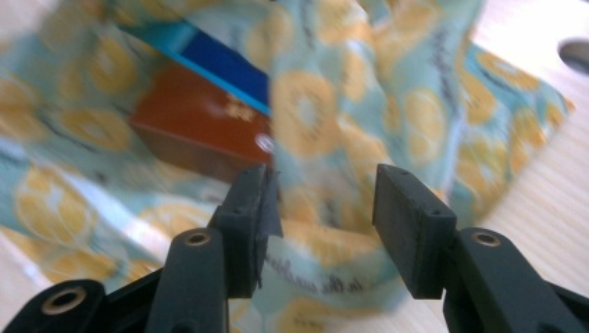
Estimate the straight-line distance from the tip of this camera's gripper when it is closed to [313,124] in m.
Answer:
0.031

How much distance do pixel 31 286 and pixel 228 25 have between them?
208 mm

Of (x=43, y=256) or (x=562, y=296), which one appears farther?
(x=43, y=256)

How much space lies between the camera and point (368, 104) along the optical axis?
0.141m

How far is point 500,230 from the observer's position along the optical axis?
0.641 ft

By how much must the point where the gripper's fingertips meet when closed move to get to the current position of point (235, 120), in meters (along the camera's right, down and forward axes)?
(-0.044, -0.034, 0.069)

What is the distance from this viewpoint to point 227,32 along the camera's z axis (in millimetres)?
206

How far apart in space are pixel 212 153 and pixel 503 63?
248mm

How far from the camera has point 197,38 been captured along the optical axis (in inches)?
8.25

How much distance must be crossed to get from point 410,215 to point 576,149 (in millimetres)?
236

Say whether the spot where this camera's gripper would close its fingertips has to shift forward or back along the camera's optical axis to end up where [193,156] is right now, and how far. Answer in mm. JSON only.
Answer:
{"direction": "forward", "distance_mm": 78}

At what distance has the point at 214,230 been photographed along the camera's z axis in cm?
6.9

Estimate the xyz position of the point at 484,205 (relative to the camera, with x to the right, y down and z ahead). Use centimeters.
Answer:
(12.5, 2.6, 19.7)

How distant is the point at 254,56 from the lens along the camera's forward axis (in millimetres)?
200

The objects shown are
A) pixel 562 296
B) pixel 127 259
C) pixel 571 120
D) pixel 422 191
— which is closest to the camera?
pixel 562 296

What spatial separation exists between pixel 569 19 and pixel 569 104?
0.118 meters

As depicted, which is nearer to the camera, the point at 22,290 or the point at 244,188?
the point at 244,188

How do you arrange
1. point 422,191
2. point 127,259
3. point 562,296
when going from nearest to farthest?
point 562,296 < point 422,191 < point 127,259

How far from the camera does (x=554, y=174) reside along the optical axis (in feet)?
0.703

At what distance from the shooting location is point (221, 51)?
0.671ft

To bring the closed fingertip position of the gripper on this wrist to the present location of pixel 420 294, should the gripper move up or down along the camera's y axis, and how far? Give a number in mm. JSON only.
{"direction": "down", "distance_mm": 25}

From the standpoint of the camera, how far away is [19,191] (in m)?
0.182

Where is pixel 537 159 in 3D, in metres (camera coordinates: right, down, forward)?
(0.179, -0.004, 0.220)

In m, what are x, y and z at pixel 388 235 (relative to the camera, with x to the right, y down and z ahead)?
(0.027, 0.020, 0.087)

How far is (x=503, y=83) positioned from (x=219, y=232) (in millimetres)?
263

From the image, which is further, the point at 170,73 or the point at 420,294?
the point at 170,73

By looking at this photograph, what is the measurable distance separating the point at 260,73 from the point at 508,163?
183mm
